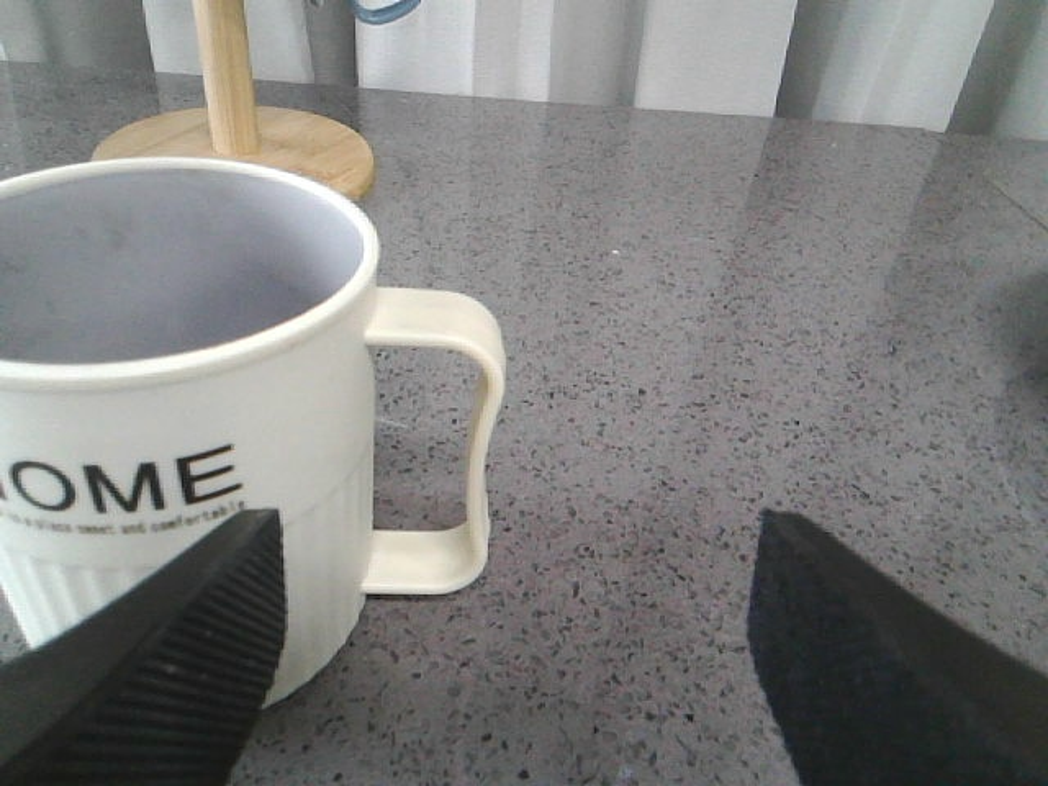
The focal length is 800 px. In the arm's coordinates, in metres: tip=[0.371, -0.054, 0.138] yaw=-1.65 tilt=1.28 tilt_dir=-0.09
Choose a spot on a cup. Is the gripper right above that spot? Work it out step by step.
Cup: at (166, 377)
Going straight down, the gripper lands: below the picture
Gap right in the picture: about -0.054 m
Gap up in the picture: about 0.021 m
Picture right, in the arm's axes = (cos(yaw), sin(yaw)) = (cos(-1.65), sin(-1.65)) = (-0.079, -0.997)
Picture up, in the arm's axes = (-sin(yaw), cos(yaw)) = (0.997, -0.079)
Move = gap right * picture right + gap up * picture up = -0.054 * (-0.079, -0.997) + 0.021 * (0.997, -0.079) = (0.025, 0.052) m
Target = tip + move = (0.371, -0.054) + (0.025, 0.052) = (0.396, -0.002) m
Length of the move = sqrt(0.025^2 + 0.052^2) = 0.058 m
Lined up (within 0.02 m)? 0.058 >= 0.02, so no
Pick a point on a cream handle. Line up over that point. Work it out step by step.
Cream handle: at (451, 444)
Going straight down, the gripper lands: below the picture
Gap right in the picture: about -0.022 m
Gap up in the picture: about 0.114 m
Picture right, in the arm's axes = (cos(yaw), sin(yaw)) = (cos(-1.65), sin(-1.65)) = (-0.079, -0.997)
Picture up, in the arm's axes = (-sin(yaw), cos(yaw)) = (0.997, -0.079)
Move = gap right * picture right + gap up * picture up = -0.022 * (-0.079, -0.997) + 0.114 * (0.997, -0.079) = (0.115, 0.013) m
Target = tip + move = (0.371, -0.054) + (0.115, 0.013) = (0.486, -0.041) m
Length of the move = sqrt(0.115^2 + 0.013^2) = 0.116 m
Lined up already (within 0.02 m)? 0.116 >= 0.02, so no
